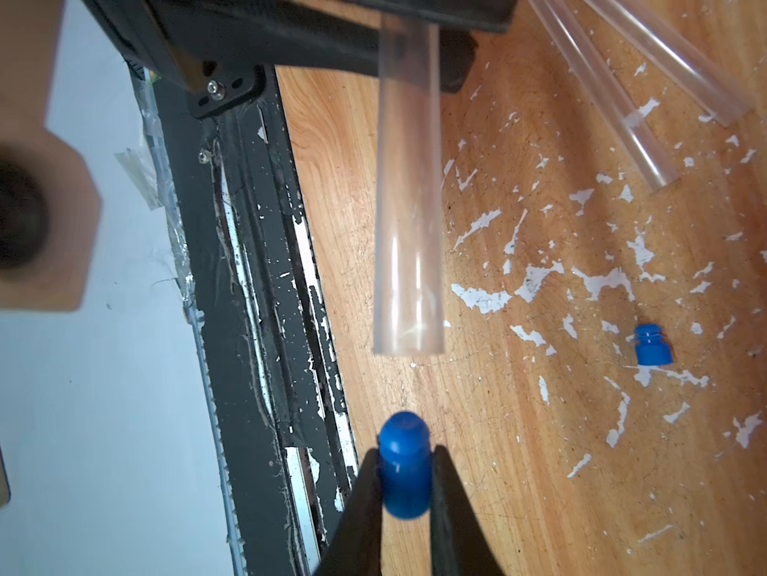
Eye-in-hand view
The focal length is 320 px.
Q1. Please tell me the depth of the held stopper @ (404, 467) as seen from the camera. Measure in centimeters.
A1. Depth: 7.8 cm.

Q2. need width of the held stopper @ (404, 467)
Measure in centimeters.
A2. Around 1.3 cm, I'd say.

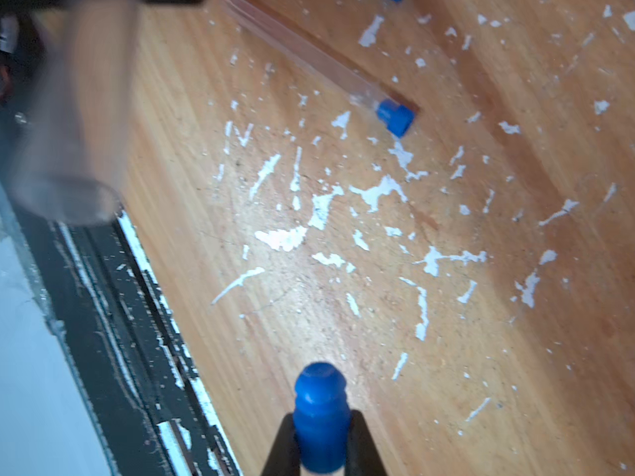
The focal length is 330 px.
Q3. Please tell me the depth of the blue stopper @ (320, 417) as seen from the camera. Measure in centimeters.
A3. Depth: 8.4 cm.

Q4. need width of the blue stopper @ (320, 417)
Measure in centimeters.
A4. Around 1.5 cm, I'd say.

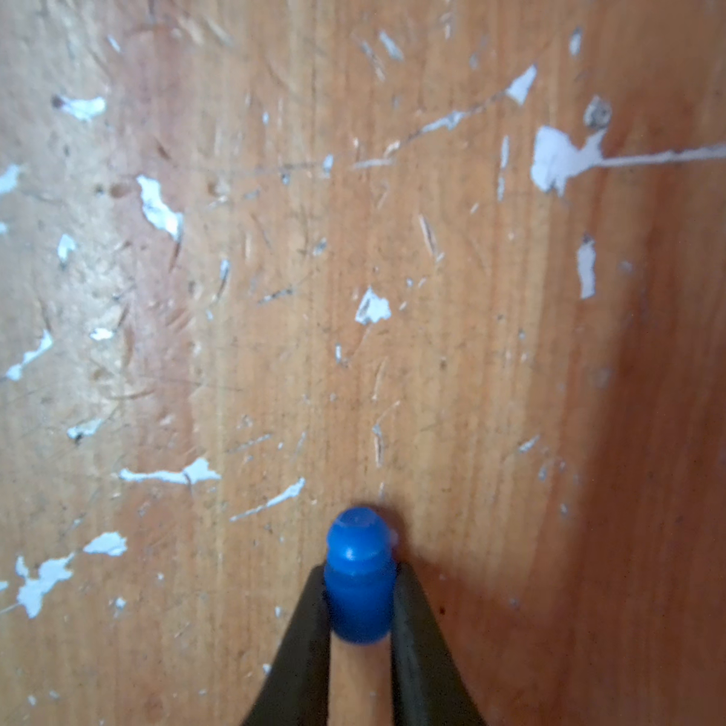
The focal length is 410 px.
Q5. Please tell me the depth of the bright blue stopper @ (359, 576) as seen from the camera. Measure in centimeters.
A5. Depth: 8.3 cm.

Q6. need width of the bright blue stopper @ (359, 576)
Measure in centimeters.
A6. Around 1.5 cm, I'd say.

